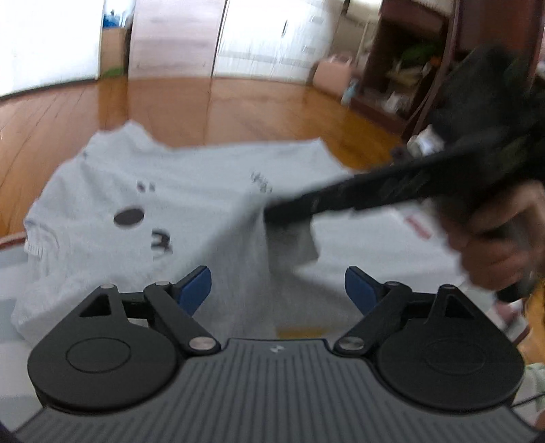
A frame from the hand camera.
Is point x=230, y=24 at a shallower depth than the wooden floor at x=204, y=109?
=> no
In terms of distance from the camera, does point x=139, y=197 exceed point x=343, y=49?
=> no
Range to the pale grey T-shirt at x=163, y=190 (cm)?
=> about 36.8 centimeters
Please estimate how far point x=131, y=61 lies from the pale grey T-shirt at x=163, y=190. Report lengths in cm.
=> about 99.2 centimeters
